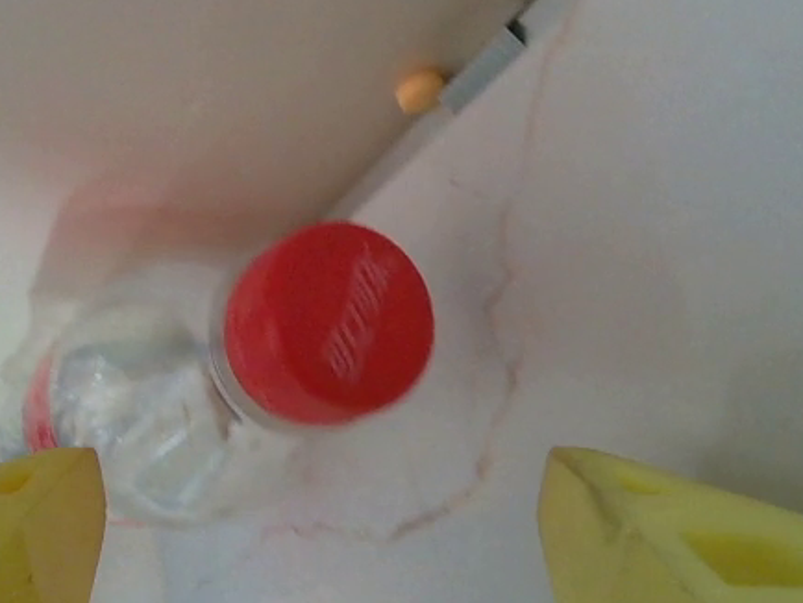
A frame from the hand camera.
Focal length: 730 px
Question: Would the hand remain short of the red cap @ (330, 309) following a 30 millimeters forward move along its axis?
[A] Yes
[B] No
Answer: B

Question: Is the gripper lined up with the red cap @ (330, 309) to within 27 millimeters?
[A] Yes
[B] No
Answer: A

